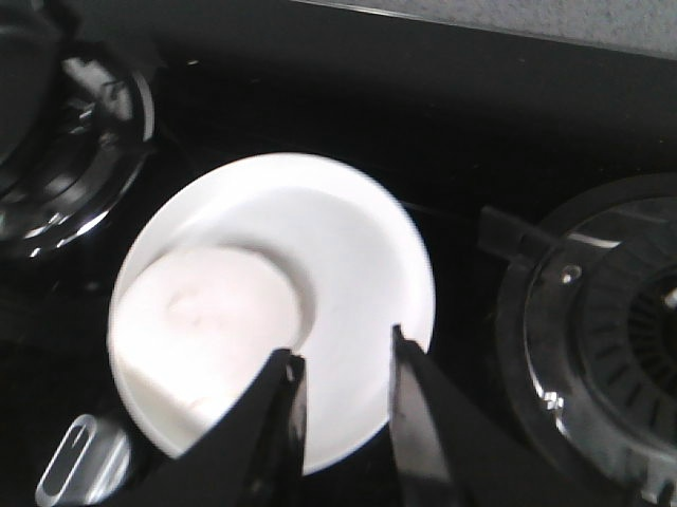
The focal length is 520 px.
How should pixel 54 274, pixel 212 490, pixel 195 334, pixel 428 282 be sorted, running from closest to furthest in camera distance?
pixel 212 490 → pixel 428 282 → pixel 195 334 → pixel 54 274

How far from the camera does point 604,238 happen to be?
258mm

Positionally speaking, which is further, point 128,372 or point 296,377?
point 128,372

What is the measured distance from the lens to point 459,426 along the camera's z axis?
79 mm

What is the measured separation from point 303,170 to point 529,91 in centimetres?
14.7

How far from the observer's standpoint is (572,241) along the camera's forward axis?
26.5 cm

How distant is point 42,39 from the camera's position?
29.8 cm

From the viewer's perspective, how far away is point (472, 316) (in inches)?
10.95

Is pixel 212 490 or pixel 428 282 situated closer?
pixel 212 490

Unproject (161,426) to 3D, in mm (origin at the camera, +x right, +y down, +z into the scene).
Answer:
(-92, 98, 276)

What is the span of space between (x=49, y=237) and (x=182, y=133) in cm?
11.1

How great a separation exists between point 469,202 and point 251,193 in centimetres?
13.0

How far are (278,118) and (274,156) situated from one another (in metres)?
0.051

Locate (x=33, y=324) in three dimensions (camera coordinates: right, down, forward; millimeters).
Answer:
(-193, 54, 336)

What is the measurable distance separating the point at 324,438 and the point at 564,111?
0.231 m

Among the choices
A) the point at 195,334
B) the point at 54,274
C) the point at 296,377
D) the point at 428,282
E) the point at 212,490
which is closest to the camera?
the point at 212,490

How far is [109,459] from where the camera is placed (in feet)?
0.904

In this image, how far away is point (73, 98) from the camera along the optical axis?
1.019 ft

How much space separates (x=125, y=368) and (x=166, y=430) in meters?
0.043

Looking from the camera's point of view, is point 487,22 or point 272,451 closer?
point 272,451

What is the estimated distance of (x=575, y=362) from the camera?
0.250 meters

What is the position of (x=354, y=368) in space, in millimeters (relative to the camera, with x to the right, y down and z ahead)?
(10, 67, 276)

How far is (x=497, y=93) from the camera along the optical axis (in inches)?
12.78
